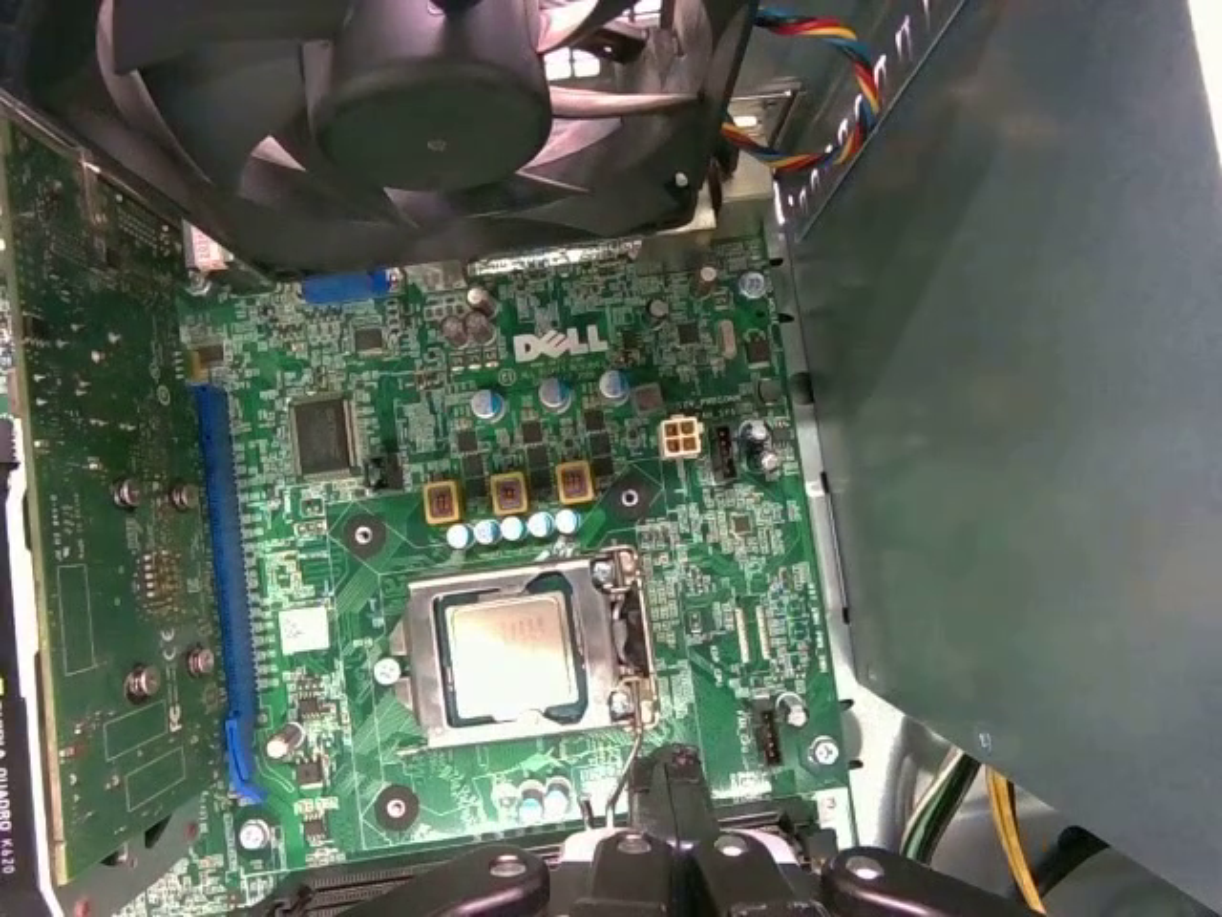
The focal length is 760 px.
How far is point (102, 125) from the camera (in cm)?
10.6
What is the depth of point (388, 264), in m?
0.168
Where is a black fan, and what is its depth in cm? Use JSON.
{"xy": [421, 115], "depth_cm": 11.3}
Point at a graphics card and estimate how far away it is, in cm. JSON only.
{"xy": [79, 480], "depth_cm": 15.2}
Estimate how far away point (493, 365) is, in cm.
21.5
